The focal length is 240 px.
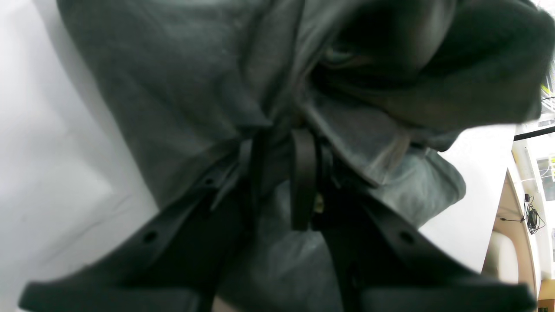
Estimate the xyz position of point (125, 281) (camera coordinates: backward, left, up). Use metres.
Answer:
(-0.047, 0.032, -0.025)

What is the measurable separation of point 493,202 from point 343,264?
351mm

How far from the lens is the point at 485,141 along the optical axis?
0.320m

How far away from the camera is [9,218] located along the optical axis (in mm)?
80

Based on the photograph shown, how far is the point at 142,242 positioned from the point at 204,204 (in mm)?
20

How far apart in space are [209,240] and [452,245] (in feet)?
0.805

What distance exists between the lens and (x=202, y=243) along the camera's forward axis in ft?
0.238

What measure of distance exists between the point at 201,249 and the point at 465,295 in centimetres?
6.5

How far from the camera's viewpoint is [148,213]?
103 millimetres

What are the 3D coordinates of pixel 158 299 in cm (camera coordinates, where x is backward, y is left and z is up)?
(-4.1, 2.2, -2.5)

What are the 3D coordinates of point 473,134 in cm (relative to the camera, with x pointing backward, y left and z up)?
(-29.4, -24.1, 3.0)

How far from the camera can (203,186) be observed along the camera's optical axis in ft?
0.270

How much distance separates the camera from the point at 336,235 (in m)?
0.086

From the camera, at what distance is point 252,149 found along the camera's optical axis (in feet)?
0.308

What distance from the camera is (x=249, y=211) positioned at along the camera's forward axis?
0.094m

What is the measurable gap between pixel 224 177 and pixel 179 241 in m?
0.031

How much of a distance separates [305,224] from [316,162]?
0.025 meters

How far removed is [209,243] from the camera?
7.6 centimetres
